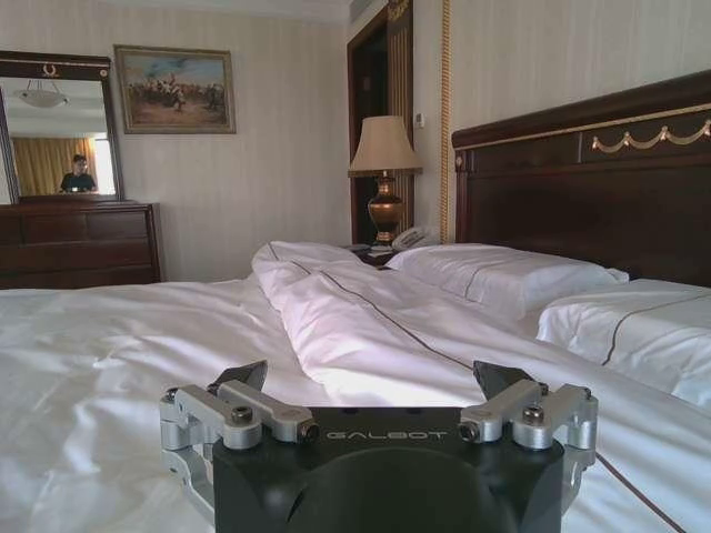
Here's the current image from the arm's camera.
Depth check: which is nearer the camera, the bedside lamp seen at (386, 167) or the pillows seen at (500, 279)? the pillows
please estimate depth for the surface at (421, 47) 241.4 centimetres
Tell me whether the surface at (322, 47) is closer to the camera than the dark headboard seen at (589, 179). nope
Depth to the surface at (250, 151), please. 343.5 centimetres
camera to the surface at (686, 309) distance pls 85.9 centimetres
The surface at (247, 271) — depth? 357.9 centimetres
